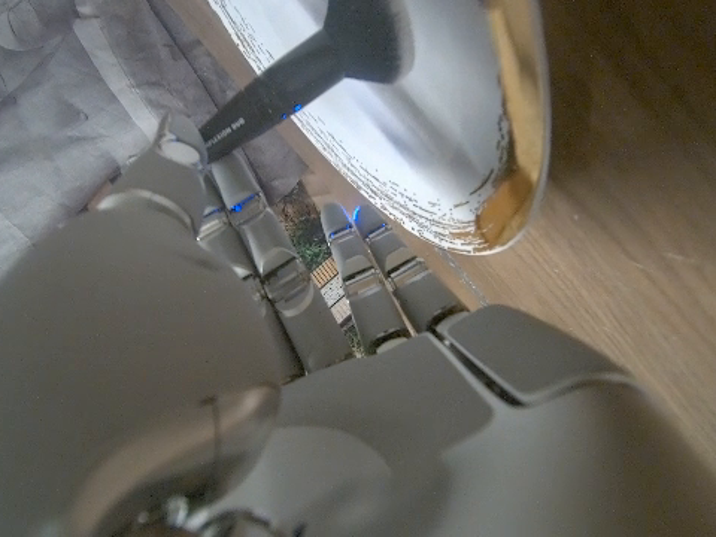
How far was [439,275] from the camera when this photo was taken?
1.165ft

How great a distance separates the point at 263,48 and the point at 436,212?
16.7 centimetres

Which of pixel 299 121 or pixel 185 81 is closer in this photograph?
pixel 299 121

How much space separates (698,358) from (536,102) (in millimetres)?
112

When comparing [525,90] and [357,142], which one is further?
[357,142]

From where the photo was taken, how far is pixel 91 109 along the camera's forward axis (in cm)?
47.0

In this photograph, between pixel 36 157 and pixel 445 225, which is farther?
pixel 36 157

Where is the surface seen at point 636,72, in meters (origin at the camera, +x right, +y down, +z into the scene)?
(0.060, -0.039, 0.079)

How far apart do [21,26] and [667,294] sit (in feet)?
2.438

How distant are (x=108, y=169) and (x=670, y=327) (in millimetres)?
643

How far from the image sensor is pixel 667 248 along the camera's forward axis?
0.108 meters

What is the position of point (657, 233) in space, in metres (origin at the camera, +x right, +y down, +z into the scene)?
(0.087, -0.009, 0.106)

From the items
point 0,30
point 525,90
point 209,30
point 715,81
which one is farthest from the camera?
point 0,30

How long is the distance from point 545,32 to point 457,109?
41mm

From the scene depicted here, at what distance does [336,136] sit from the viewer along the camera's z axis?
258 millimetres

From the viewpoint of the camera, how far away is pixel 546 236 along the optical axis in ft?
0.501

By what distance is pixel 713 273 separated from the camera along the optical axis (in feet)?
0.335

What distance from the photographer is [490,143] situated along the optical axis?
0.126 m

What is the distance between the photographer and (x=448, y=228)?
8.24 inches

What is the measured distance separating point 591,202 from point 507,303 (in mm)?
146

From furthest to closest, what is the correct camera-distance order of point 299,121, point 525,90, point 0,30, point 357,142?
point 0,30
point 299,121
point 357,142
point 525,90

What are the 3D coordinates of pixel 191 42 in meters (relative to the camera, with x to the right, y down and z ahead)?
(-0.249, -0.309, 0.484)

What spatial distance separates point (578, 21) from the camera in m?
0.081
